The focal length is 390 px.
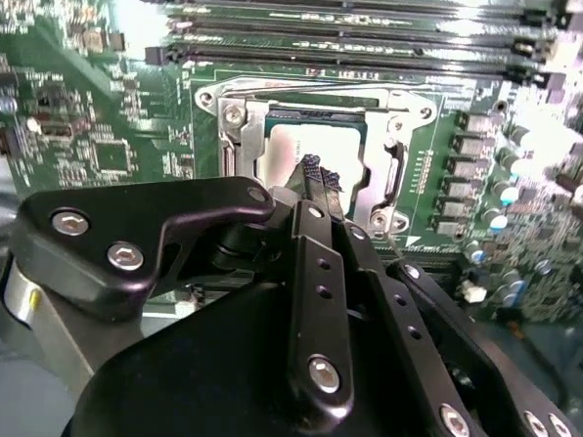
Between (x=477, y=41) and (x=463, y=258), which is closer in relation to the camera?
(x=477, y=41)

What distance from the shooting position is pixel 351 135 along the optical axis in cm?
16.2

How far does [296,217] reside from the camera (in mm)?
115

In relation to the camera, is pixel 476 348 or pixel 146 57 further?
pixel 146 57

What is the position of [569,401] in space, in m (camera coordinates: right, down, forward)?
(0.132, 0.087, 0.187)

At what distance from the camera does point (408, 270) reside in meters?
0.118

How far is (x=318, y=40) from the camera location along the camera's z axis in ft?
0.492

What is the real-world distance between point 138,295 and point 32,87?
0.467ft

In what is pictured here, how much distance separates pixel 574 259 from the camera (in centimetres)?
20.7

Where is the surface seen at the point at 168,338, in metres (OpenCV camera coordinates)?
(-0.021, 0.020, 0.065)

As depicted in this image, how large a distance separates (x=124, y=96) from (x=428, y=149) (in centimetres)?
13.5

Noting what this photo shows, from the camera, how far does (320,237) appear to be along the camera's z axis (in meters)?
0.109

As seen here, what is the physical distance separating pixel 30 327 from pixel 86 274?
2.4cm

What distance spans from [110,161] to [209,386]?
0.148m

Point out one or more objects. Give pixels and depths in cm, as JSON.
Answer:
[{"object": "cpu", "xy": [282, 158], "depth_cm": 17.0}]

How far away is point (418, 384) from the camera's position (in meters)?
0.070

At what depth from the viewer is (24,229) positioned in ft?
0.218

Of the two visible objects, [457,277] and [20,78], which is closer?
[20,78]
